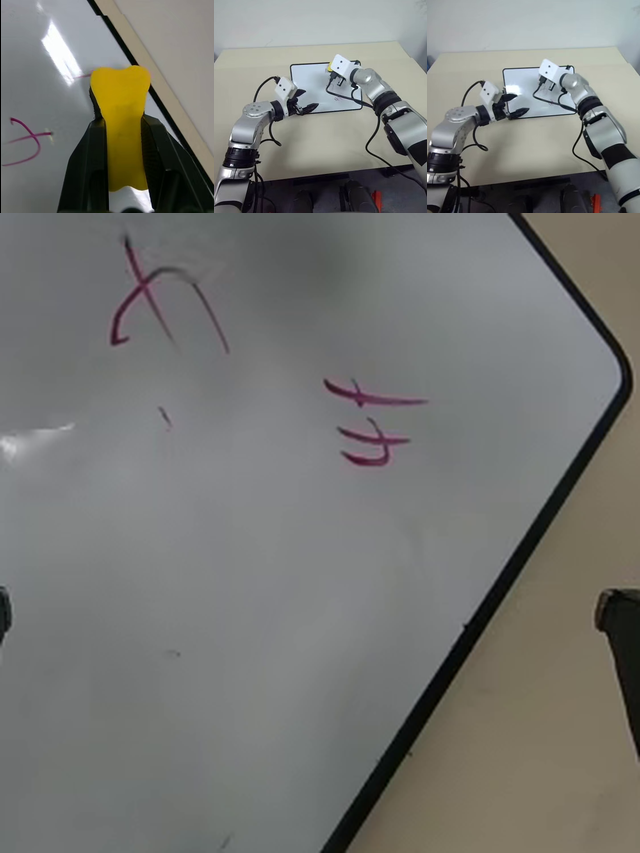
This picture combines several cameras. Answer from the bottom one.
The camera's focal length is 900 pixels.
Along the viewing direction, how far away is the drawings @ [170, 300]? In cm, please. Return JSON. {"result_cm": 16.7}
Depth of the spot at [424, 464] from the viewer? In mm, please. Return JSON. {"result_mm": 197}
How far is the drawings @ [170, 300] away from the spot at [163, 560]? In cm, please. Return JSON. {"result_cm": 5.0}
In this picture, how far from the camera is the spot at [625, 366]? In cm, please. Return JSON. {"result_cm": 25.4}
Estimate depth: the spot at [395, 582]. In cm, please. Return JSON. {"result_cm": 18.3}
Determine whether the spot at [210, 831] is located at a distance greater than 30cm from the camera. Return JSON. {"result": false}
